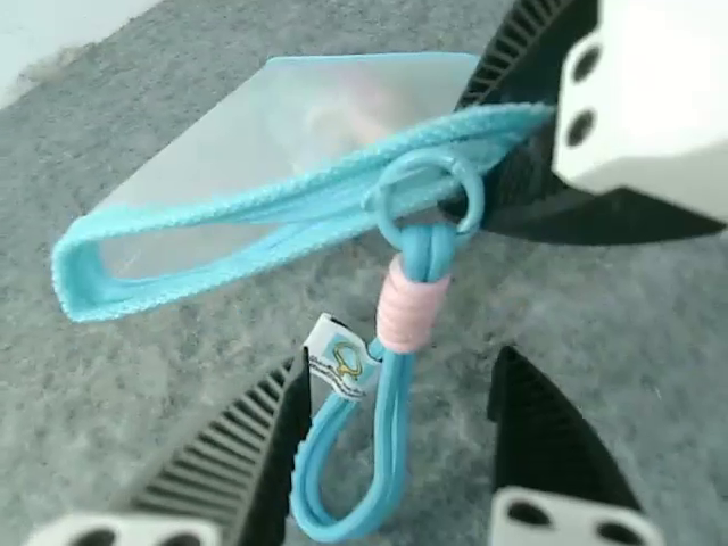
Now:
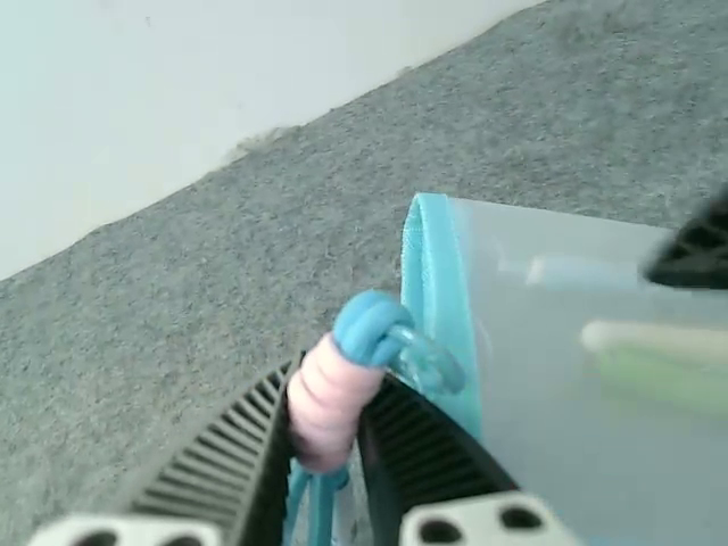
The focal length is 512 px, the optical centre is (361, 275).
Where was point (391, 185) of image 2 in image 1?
[207, 100]
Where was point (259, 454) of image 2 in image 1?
on the gripper
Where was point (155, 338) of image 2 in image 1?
out of view
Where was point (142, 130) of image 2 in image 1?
out of view
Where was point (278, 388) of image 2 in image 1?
on the gripper
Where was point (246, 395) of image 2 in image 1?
on the gripper
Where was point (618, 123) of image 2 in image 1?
[432, 3]
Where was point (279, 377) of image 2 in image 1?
on the gripper
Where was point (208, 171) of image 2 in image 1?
out of view
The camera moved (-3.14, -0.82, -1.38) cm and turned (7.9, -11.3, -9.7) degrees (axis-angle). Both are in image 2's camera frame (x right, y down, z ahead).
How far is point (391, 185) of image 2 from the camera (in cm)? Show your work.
Same point in image 1: (207, 100)
Lens distortion: small
Without the rotation = (207, 100) rotated by (-7.9, 11.3, 9.7) degrees = (339, 167)
Parallax in x = 339 - 391 = -52 px
Pixels from centre = 339 - 361 = -22 px
Depth = (focal length * move right - pixels from centre * move ahead) / parallax = (512 * (-3.14) - (-22) * (-1.38)) / (-52) = (-1607.68 - 30.36) / (-52) = -1638.04 / (-52) = 31.5 cm
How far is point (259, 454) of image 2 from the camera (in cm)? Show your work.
Same point in image 1: it moves with the camera, so can't triangulate
Depth ~ 8.9 cm
